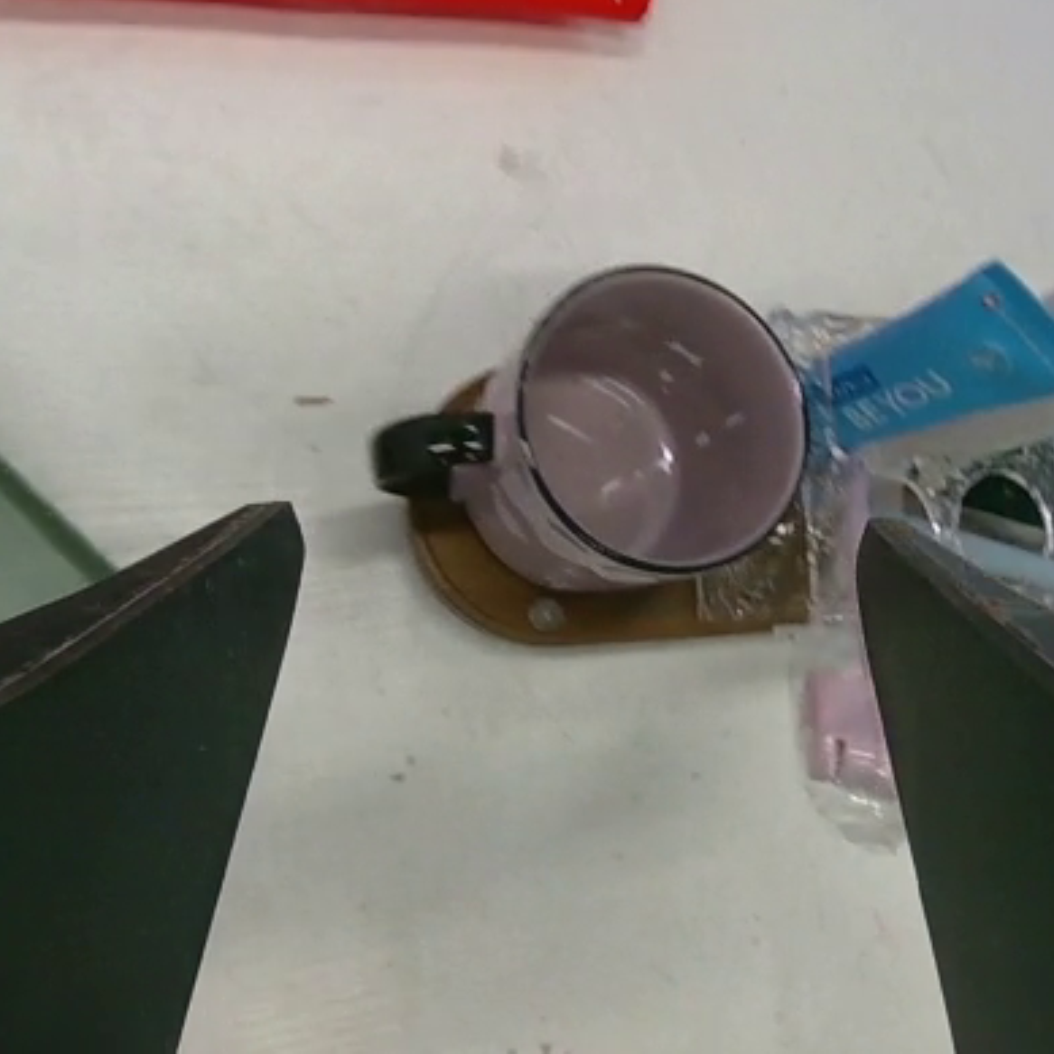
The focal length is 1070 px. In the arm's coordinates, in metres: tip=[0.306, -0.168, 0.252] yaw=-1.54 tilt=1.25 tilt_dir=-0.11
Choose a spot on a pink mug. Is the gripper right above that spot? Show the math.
Pink mug: pixel (629, 456)
Where the gripper would land: (334, 678)
Gap right in the picture ≈ 0.090 m
Gap up in the picture ≈ 0.078 m
Picture right, in the arm's axes = (cos(yaw), sin(yaw)) = (cos(-1.54), sin(-1.54)) = (0.031, -1.000)
Picture up, in the arm's axes = (-sin(yaw), cos(yaw)) = (1.000, 0.031)
Move = gap right × picture right + gap up × picture up = 0.090 × (0.031, -1.000) + 0.078 × (1.000, 0.031) = (0.081, -0.088) m
Goal = tip + move = (0.306, -0.168) + (0.081, -0.088) = (0.387, -0.256) m
Distance to move = √(0.081² + (-0.088)²) = 0.120 m
Lined up (within 0.02 m)? 0.120 ≥ 0.02, so no
